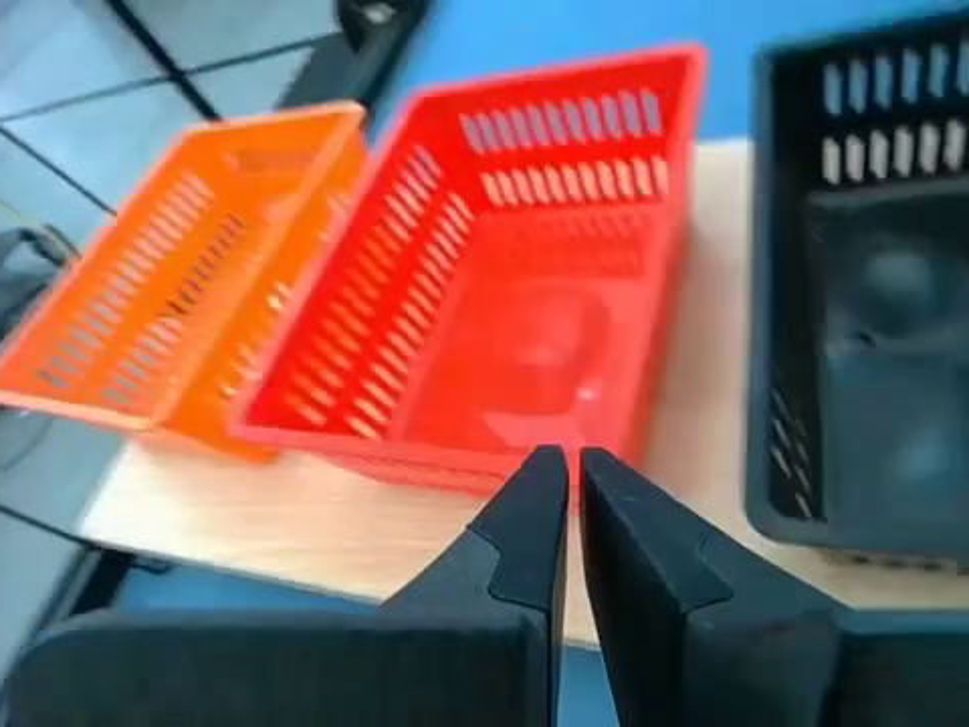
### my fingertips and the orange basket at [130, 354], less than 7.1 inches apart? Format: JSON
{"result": false}

